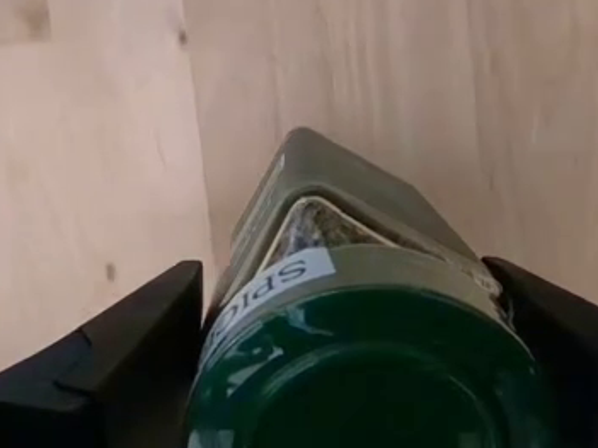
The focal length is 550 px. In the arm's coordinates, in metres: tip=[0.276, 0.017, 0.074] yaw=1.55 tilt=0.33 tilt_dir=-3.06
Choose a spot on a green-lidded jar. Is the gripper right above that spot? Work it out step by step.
Green-lidded jar: at (367, 380)
Spot straight below the gripper: (339, 293)
Error right in the picture ~ 0.001 m
Error up in the picture ~ -0.001 m
Picture right, in the arm's axes = (cos(yaw), sin(yaw)) = (cos(1.55), sin(1.55)) = (0.021, 1.000)
Picture up, in the arm's axes = (-sin(yaw), cos(yaw)) = (-1.000, 0.021)
Move = error right * picture right + error up * picture up = 0.001 * (0.021, 1.000) + (-0.001) * (-1.000, 0.021) = (0.001, 0.001) m
Target = tip + move = (0.276, 0.017) + (0.001, 0.001) = (0.277, 0.018) m
Length of the move = sqrt(0.001**2 + 0.001**2) = 0.001 m
Lined up (within 0.02 m)? 0.001 < 0.02, so yes
